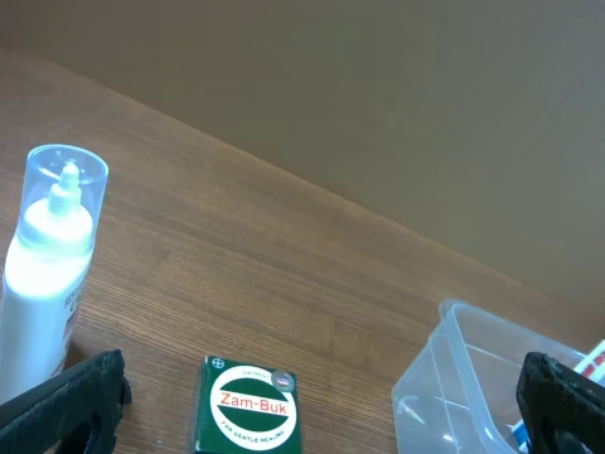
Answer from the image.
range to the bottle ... 15.9cm
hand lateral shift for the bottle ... 10.7cm to the left
